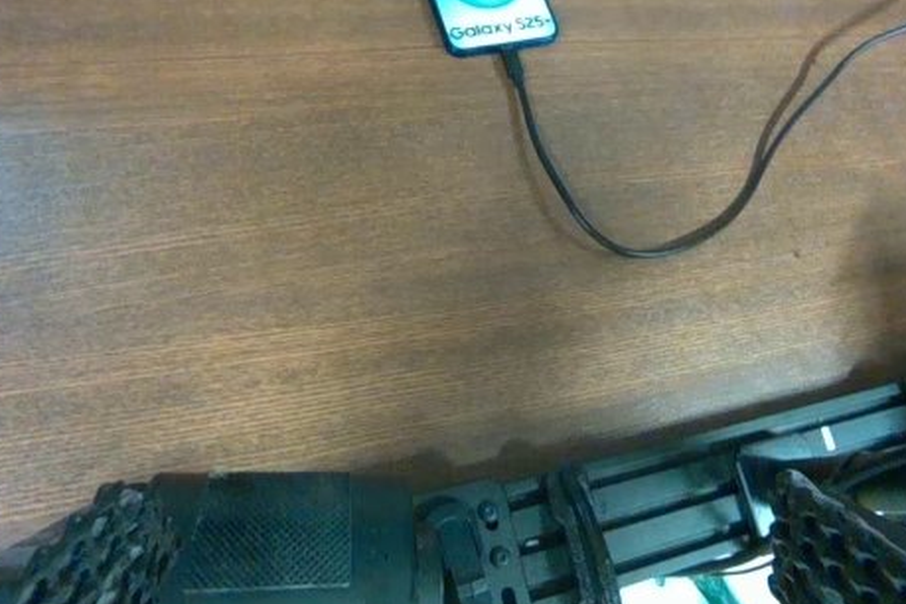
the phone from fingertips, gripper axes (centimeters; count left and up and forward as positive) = -1, +6, +37
